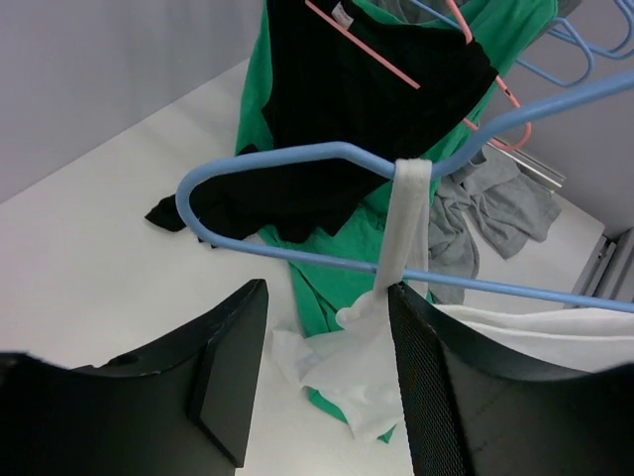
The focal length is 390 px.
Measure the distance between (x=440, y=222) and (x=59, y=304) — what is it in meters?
0.526

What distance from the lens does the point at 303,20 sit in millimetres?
370

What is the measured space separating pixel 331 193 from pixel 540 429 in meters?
0.405

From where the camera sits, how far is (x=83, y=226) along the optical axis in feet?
1.784

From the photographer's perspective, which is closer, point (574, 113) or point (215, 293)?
point (215, 293)

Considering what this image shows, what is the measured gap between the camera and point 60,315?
482 millimetres

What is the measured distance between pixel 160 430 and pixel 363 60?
0.362 m

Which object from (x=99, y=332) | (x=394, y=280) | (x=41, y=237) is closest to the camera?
(x=394, y=280)

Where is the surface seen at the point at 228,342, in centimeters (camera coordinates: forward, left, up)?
(9.5, 2.3, -2.6)

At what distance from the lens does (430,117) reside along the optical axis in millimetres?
331

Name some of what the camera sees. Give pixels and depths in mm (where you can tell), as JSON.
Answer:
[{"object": "grey garment", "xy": [495, 213], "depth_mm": 623}, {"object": "hanger wire", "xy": [297, 154]}]

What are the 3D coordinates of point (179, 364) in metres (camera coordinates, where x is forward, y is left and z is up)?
(0.071, 0.026, -0.023)

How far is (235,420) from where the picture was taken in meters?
0.102

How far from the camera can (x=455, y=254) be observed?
1.814 ft

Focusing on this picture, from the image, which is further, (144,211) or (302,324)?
(144,211)

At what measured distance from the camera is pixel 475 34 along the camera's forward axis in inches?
12.96

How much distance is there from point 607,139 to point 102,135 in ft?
2.582

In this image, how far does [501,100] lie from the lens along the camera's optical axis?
25.85 inches
